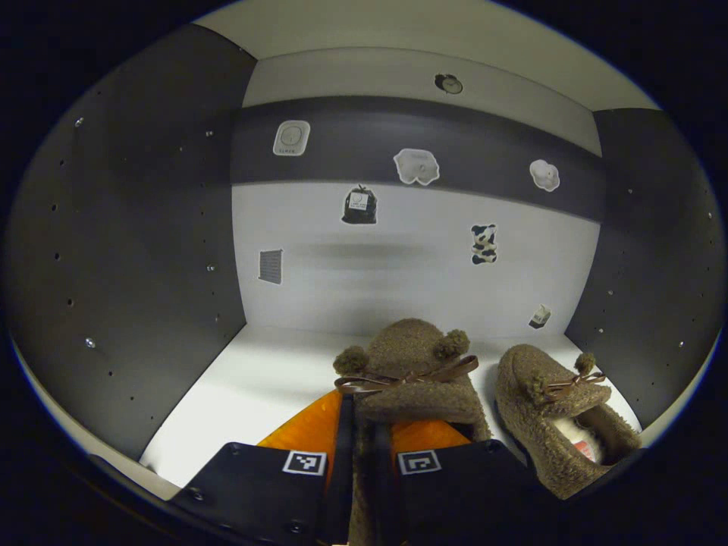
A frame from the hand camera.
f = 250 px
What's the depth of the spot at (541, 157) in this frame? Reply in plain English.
Depth: 211 millimetres.

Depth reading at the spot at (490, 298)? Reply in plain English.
Looks like 290 millimetres.

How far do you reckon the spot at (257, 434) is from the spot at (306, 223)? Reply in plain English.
249 millimetres or so.

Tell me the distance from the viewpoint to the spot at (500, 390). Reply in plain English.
Close to 165 millimetres.

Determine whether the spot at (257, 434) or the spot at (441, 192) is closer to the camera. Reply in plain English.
It's the spot at (257, 434).

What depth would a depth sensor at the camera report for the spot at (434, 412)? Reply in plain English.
Approximately 88 millimetres.

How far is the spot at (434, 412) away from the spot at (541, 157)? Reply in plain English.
~332 millimetres

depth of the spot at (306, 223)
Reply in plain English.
Approximately 266 millimetres.

